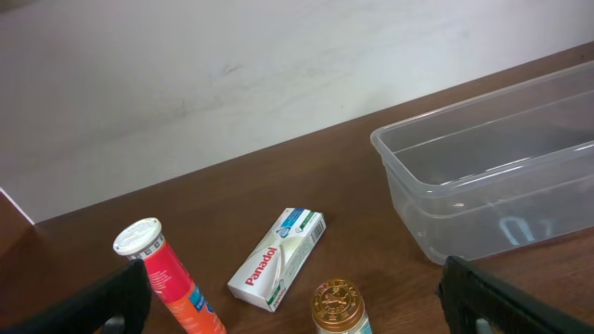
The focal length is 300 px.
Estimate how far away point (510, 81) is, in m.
0.569
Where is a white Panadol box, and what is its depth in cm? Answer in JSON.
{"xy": [277, 258], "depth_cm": 30.5}
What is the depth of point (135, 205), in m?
0.571
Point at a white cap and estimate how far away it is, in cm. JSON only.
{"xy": [137, 236], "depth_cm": 20.2}
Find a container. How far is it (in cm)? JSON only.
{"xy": [483, 186], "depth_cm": 22.3}
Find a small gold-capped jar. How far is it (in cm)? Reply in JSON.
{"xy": [338, 306], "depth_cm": 21.0}
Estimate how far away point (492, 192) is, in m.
0.228
